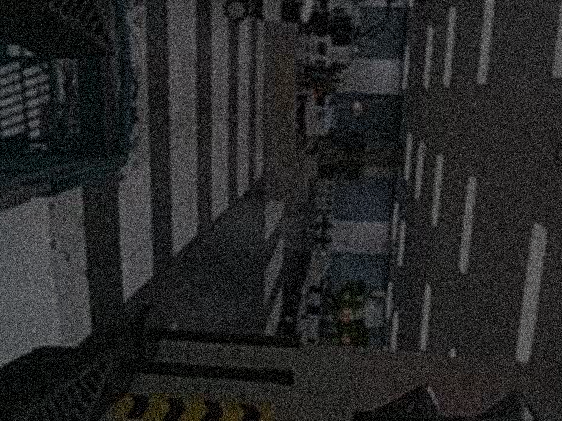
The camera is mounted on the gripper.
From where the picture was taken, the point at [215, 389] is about two hundred sixty-nine centimetres away.
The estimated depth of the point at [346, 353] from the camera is three hundred thirteen centimetres.
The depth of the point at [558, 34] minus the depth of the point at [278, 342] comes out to ninety-four centimetres.
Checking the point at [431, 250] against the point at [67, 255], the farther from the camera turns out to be the point at [431, 250].
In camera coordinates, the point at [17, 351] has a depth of fifty-eight centimetres.
